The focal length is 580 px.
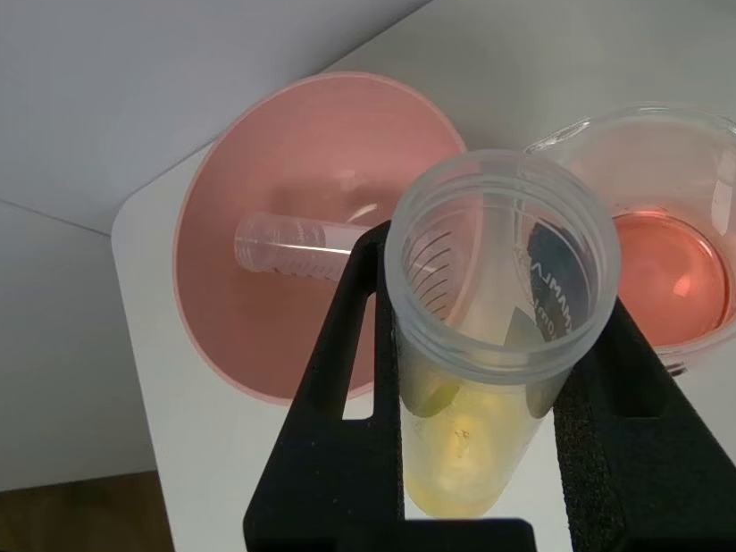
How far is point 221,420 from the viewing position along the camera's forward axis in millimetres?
346

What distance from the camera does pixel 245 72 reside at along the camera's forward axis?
348 millimetres

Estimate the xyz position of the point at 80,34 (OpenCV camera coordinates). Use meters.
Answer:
(-0.138, -0.117, 0.288)

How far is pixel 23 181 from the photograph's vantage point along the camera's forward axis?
1.177 feet

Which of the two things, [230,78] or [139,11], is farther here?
[230,78]

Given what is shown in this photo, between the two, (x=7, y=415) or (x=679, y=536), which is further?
(x=7, y=415)

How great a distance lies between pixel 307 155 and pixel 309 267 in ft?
0.194

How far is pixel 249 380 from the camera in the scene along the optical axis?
256 mm

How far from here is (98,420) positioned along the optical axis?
697 millimetres

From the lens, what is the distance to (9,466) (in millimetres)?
710

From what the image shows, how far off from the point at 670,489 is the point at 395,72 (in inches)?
12.43

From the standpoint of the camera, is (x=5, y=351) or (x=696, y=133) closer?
(x=696, y=133)

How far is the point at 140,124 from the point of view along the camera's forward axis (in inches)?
13.93

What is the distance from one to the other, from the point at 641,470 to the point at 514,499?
22.1 centimetres

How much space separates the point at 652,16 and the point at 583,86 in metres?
0.050

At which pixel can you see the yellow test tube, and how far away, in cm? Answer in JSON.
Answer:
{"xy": [480, 372], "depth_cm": 8.5}

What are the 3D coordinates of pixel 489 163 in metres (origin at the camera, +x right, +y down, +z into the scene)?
(0.022, -0.020, 0.103)

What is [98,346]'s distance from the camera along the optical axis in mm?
556

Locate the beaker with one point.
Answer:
[693,238]
